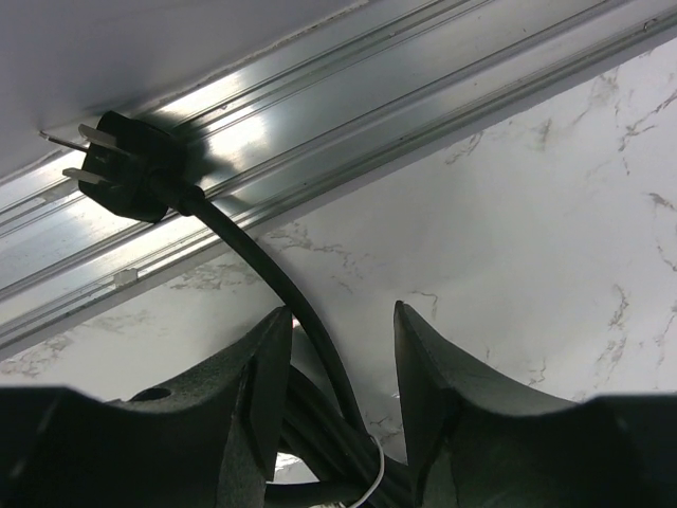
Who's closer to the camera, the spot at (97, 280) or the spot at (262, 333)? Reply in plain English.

That would be the spot at (262, 333).

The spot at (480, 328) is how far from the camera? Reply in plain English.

Close to 170 mm.

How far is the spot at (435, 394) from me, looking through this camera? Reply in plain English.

Looks like 76 mm.

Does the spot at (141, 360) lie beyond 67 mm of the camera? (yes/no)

Yes

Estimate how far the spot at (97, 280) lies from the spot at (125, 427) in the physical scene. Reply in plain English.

Straight line: 123 mm.

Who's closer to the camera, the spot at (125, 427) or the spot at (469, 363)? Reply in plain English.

The spot at (125, 427) is in front.

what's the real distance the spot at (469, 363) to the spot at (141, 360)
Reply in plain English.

Around 124 mm.

